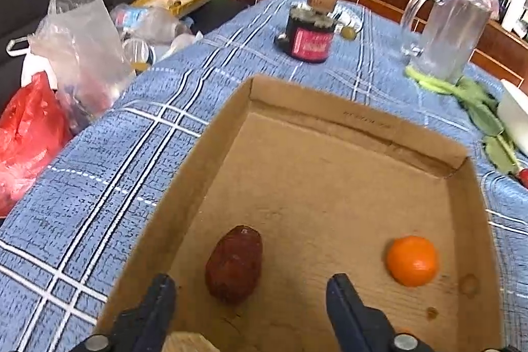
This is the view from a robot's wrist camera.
- Could you tell me the width of the wrinkled brown-red date at 234,264? Roughly is fine.
- I'd estimate 3 cm.
- Which of these is closer to the viewer: the jug at 439,53 or the cardboard tray at 331,178?
- The cardboard tray is the nearer one.
- how far is the cardboard tray at 331,178 from the jug at 439,53 in real life
Roughly is fine.
- Best guess: 29 cm.
